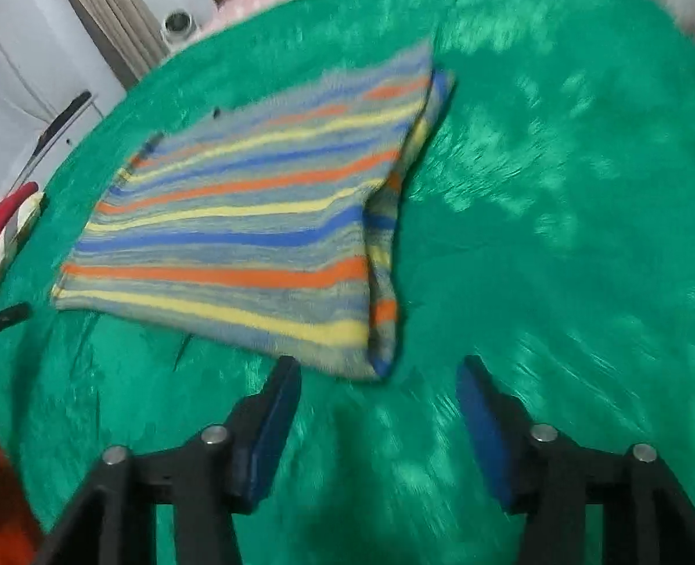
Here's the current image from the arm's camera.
**Is the spot at pixel column 324, row 287 farther from the camera than the spot at pixel column 252, row 272, or is it the other way around?**
the spot at pixel column 252, row 272

**Of the two, the spot at pixel column 212, row 113 and the spot at pixel column 349, row 216, which is closest to the camera?**
the spot at pixel column 349, row 216

**Need to know if the spot at pixel column 342, row 347 is further from the camera than the spot at pixel column 382, row 176. (yes/no)**
no

**How far into the scene is the spot at pixel column 443, row 268, counting from the camera? Give it in mm.**
around 148 mm

**how far is it the spot at pixel column 252, row 272 to the spot at pixel column 382, row 176
Give it in mm.**
around 83 mm

